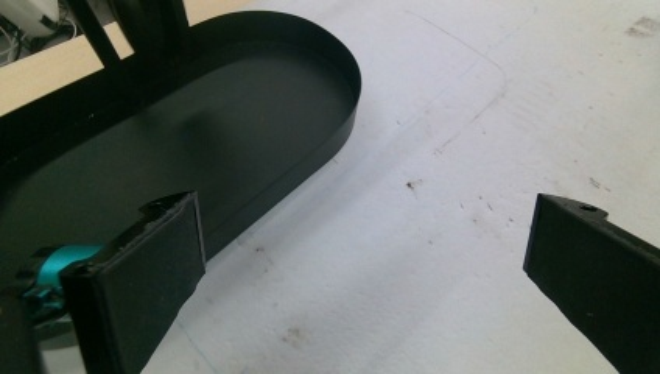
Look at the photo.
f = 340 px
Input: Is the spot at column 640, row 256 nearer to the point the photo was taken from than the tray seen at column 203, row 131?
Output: Yes
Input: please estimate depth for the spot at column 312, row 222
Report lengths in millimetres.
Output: The spot at column 312, row 222 sits about 226 mm away.
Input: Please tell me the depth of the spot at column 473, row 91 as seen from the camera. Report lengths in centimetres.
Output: 29.8 cm from the camera.
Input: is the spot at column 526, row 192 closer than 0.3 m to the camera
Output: Yes
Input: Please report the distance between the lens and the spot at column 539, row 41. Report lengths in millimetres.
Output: The spot at column 539, row 41 sits about 340 mm away.
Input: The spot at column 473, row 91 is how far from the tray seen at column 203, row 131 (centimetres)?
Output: It's about 23.1 cm.
